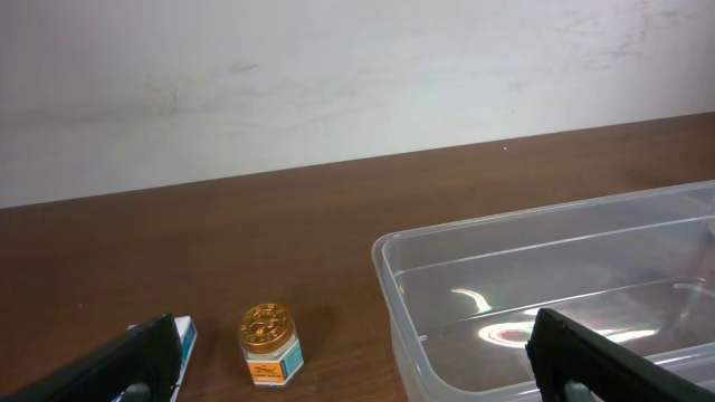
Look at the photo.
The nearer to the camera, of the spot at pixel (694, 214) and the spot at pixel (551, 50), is the spot at pixel (694, 214).
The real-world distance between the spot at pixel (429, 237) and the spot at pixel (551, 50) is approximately 530 mm.
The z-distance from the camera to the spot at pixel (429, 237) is 260 mm.
